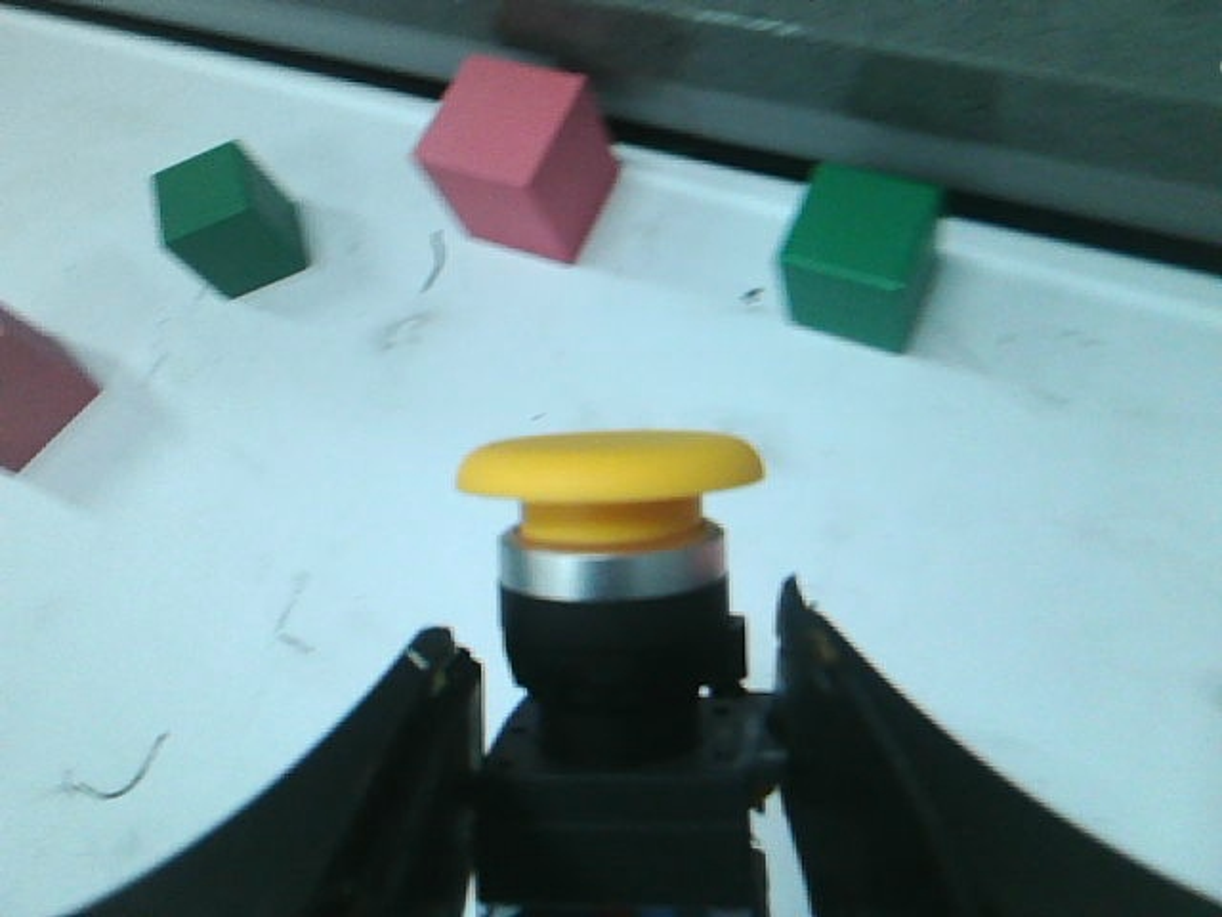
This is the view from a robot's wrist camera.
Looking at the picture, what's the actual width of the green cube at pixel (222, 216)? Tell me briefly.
I'd say 62 mm.

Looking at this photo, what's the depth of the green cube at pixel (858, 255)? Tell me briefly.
I'd estimate 338 mm.

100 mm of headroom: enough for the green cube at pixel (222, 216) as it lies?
Yep

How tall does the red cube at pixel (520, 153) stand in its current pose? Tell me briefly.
Its top is 60 mm up.

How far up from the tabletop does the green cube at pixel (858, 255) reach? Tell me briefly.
It's 48 mm tall.

